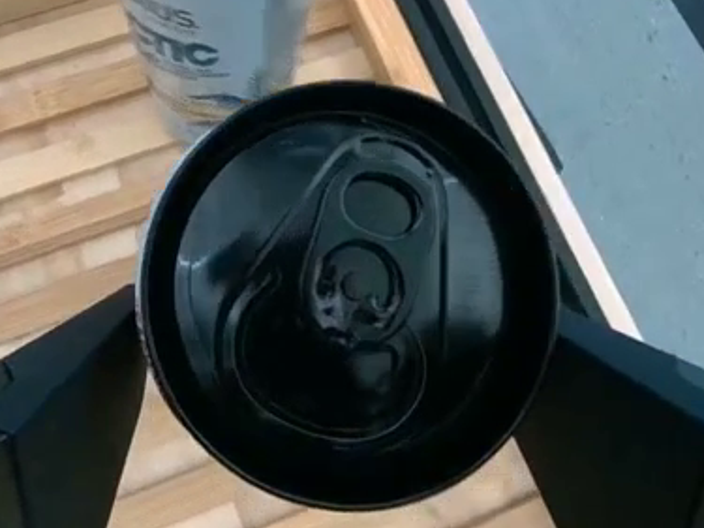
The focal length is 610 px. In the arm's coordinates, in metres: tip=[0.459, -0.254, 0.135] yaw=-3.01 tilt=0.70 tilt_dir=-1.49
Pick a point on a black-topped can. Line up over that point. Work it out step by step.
Black-topped can: at (348, 292)
Going straight down, the gripper lands at: (323, 305)
Gap right in the picture ≈ 0.001 m
Gap up in the picture ≈ -0.002 m
Picture right, in the arm's axes = (cos(yaw), sin(yaw)) = (cos(-3.01), sin(-3.01)) = (-0.991, -0.131)
Picture up, in the arm's axes = (-sin(yaw), cos(yaw)) = (0.131, -0.991)
Move = gap right × picture right + gap up × picture up = 0.001 × (-0.991, -0.131) + (-0.002) × (0.131, -0.991) = (-0.001, 0.002) m
New position = tip + move = (0.459, -0.254) + (-0.001, 0.002) = (0.458, -0.252) m
Length of the move = √((-0.001)² + 0.002²) = 0.002 m
Lined up before the move (within 0.02 m)? 0.002 < 0.02, so yes
